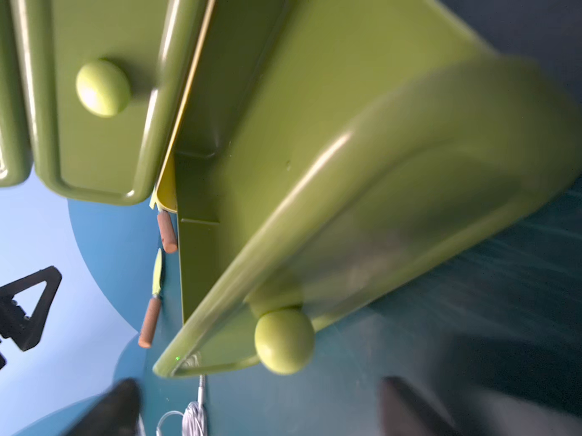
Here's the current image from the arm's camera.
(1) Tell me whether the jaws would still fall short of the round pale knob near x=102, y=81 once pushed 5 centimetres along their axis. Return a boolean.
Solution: true
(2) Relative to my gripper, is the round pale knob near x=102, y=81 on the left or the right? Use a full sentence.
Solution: For alignment with the round pale knob near x=102, y=81, the direction of travel is left.
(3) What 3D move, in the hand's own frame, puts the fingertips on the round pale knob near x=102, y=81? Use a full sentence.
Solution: Measured from the fingertips in the gripper's own frame, the round pale knob near x=102, y=81 lies 7.2 centimetres to the left, 9.1 centimetres up and 8.8 centimetres forward.
